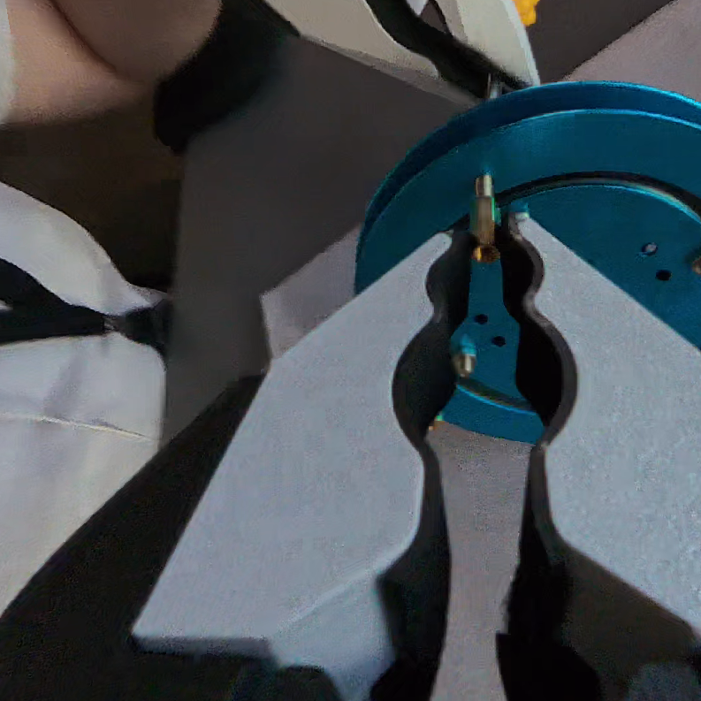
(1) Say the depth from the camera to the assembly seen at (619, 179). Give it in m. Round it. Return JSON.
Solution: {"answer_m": 0.15}
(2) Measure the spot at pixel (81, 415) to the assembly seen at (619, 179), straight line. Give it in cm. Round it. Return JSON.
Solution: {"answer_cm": 29}
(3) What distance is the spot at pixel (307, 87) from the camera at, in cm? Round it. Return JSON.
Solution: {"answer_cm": 42}
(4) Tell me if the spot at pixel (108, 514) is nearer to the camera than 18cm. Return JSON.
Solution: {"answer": true}
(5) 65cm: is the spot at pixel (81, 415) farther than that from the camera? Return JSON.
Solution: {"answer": false}
